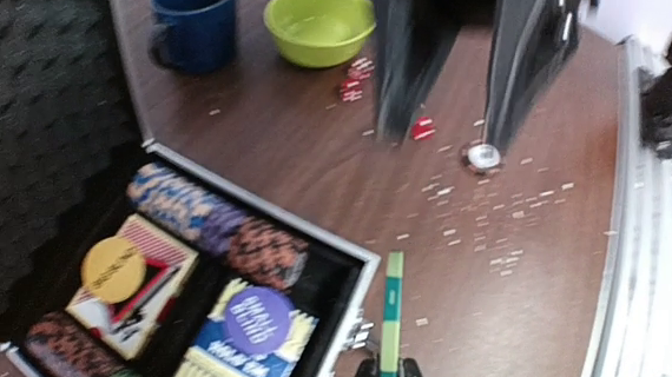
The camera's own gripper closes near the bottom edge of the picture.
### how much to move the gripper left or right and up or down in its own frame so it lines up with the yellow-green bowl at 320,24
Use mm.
Left 80 mm / up 62 mm.

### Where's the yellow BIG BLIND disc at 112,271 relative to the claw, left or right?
Left.

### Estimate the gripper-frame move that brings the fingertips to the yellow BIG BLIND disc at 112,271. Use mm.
Left 187 mm / down 67 mm / forward 108 mm.

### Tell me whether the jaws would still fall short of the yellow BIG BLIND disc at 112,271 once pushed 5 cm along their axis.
Yes.

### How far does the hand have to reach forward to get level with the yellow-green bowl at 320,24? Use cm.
40.3 cm.

